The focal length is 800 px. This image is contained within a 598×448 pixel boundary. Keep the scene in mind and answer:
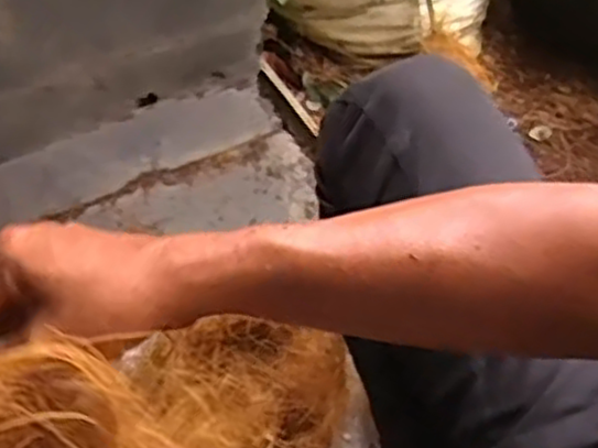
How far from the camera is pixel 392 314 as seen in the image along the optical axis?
1.201 ft

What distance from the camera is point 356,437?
617mm

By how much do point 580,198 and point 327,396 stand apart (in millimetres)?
341

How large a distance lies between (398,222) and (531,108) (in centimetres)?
75.5

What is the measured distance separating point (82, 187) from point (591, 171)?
0.620 meters

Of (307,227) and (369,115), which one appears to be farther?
(369,115)

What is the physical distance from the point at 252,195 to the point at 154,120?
13.7 cm

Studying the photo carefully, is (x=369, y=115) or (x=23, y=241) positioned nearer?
(x=23, y=241)

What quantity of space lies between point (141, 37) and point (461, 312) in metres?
0.591

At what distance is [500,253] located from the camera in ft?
1.128

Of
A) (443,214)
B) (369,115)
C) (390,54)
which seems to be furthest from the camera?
(390,54)

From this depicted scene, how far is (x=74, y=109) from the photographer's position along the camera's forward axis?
0.865 metres

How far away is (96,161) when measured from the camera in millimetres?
891

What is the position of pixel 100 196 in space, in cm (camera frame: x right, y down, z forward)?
(-21.6, -2.8, 89.7)

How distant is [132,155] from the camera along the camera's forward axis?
2.978ft

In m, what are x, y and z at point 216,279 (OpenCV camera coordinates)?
(-0.037, 0.026, 0.366)

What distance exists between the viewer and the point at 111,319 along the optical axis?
0.365 meters

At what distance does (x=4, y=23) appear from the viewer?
2.495 feet

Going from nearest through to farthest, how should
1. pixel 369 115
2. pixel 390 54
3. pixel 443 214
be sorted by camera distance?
1. pixel 443 214
2. pixel 369 115
3. pixel 390 54

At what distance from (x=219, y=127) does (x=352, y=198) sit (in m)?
0.424

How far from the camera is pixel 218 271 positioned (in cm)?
36.5

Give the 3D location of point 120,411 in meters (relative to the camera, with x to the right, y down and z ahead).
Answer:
(-0.080, 0.085, 0.361)

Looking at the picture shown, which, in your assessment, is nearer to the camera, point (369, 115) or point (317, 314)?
point (317, 314)
